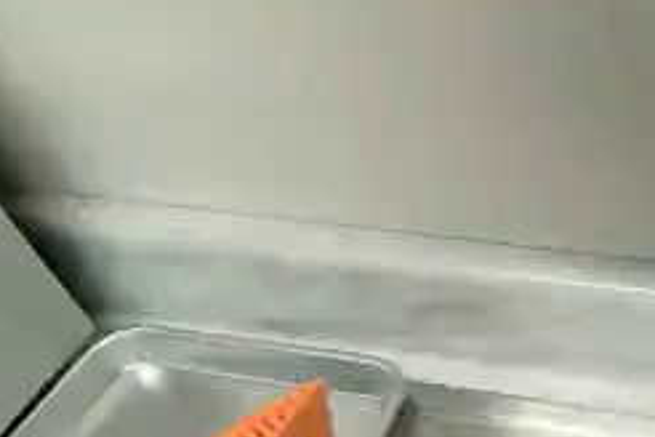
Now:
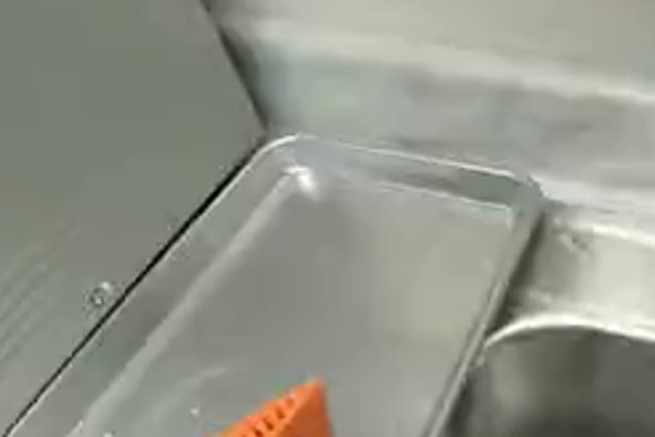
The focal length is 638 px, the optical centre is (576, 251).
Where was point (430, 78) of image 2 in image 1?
[275, 262]
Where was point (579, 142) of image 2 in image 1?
[443, 320]
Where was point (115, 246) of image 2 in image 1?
out of view
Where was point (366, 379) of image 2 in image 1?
out of view
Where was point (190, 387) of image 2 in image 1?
out of view
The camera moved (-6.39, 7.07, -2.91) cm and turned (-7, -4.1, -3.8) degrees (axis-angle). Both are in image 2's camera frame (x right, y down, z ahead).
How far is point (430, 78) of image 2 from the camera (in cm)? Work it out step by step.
Same point in image 1: (275, 262)
Lens distortion: small
With the camera's turn undone = (275, 262) rotated by (7, 4.1, 3.8) degrees = (330, 167)
Parallax in x = 330 - 430 = -100 px
Pixels from centre = 330 - 576 = -246 px
Depth = (focal length * move right - pixels from centre * move ahead) / parallax = (638 * (-6.39) - (-246) * (-2.91)) / (-100) = (-4076.82 - 715.86) / (-100) = -4792.68 / (-100) = 47.9 cm
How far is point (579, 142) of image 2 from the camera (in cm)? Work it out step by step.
Same point in image 1: (443, 320)
Lens distortion: small
With the camera's turn undone = (443, 320) rotated by (7, 4.1, 3.8) degrees = (489, 234)
Parallax in y = 234 - 142 = 92 px
Pixels from centre = 234 - 251 = -17 px
Depth = (focal length * move down - pixels from centre * move ahead) / parallax = (638 * 7.07 - (-17) * (-2.91)) / 92 = (4510.66 - 49.47) / 92 = 4461.19 / 92 = 48.5 cm
